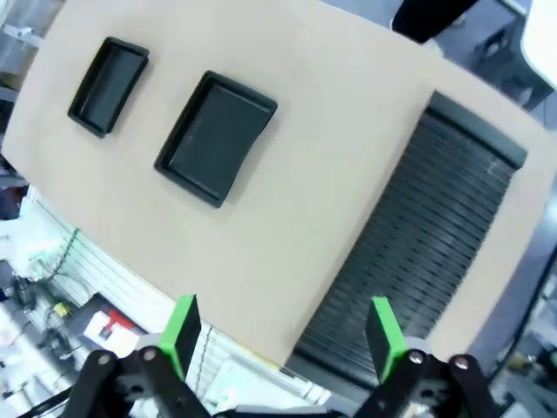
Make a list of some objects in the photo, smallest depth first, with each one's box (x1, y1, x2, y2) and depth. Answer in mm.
1. black plastic tray: [154, 71, 277, 207], 498 mm
2. black plastic tray: [68, 37, 149, 138], 528 mm

